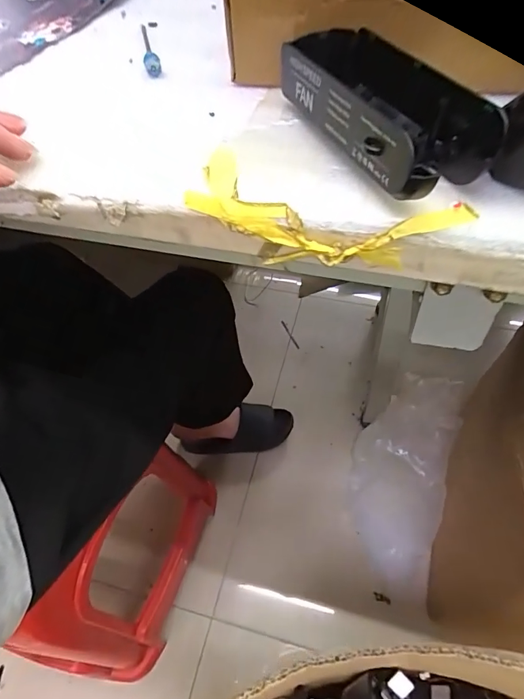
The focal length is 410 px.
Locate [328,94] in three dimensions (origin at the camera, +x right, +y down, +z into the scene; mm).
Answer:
(28, -107, 170)

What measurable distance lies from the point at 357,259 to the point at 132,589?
0.795 metres

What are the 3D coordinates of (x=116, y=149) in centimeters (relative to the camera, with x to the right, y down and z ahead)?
(-16.3, -22.4, 45.4)

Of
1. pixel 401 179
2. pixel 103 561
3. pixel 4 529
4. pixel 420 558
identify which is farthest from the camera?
pixel 103 561

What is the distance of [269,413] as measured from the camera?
0.895 metres

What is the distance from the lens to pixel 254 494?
84.0cm

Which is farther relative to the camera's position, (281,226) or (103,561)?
(103,561)

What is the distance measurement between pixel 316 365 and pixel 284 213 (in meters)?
0.842

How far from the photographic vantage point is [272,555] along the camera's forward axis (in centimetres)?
78.0

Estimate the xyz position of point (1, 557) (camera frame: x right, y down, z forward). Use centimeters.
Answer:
(-19.0, 15.1, 29.6)

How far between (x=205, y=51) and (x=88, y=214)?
6.58 inches

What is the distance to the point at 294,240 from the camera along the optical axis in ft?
0.569

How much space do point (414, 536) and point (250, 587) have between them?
1.021 ft

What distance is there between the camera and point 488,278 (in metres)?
0.166

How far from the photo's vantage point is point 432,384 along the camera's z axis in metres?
0.618

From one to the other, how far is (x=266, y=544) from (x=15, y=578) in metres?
0.570

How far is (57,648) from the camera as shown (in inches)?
18.24

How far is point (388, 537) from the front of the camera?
73.3cm

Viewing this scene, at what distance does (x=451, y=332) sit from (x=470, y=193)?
0.101m

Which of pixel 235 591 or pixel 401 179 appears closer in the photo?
pixel 401 179

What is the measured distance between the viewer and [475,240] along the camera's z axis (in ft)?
0.511

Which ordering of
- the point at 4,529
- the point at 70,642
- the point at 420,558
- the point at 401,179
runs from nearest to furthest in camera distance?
1. the point at 401,179
2. the point at 4,529
3. the point at 70,642
4. the point at 420,558
